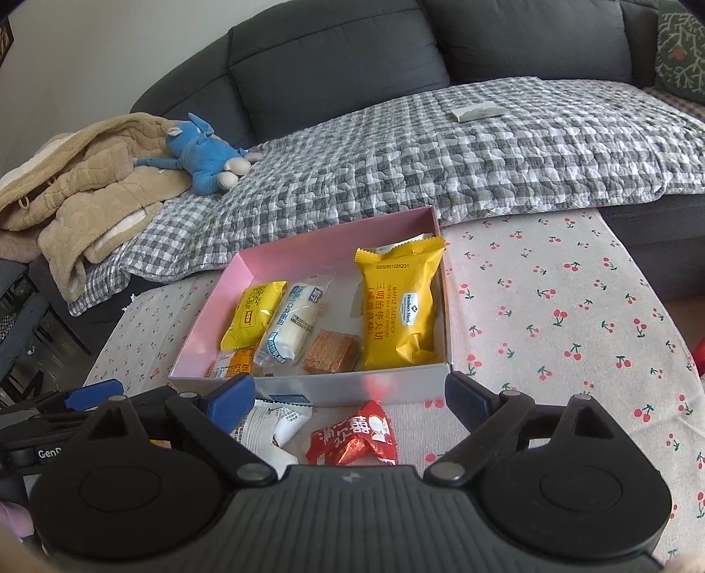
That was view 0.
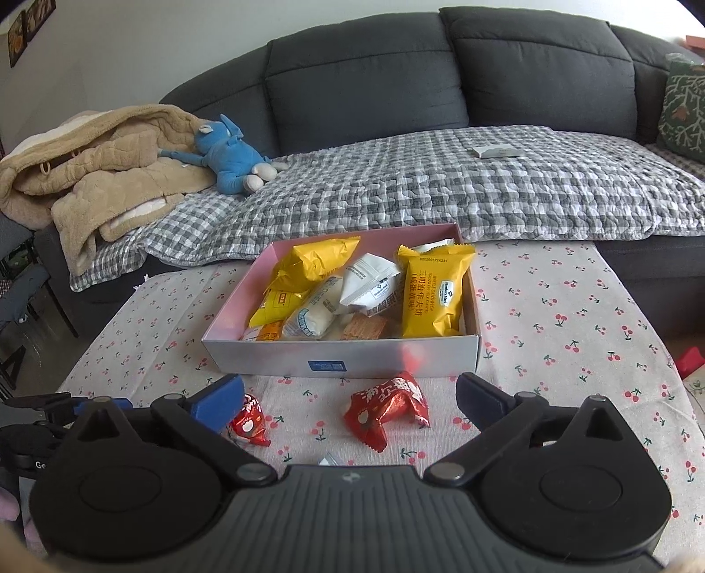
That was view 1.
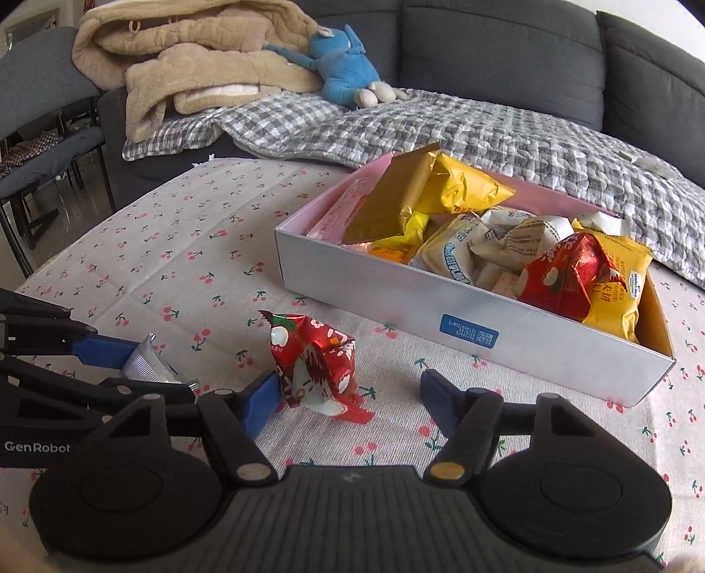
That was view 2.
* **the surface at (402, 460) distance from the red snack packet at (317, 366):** 5.7 centimeters
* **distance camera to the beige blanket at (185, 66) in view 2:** 51.5 centimeters
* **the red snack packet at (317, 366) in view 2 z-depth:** 13.5 centimeters
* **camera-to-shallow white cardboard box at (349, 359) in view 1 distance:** 26.4 centimeters
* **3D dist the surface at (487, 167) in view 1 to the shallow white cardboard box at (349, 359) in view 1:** 36.1 centimeters
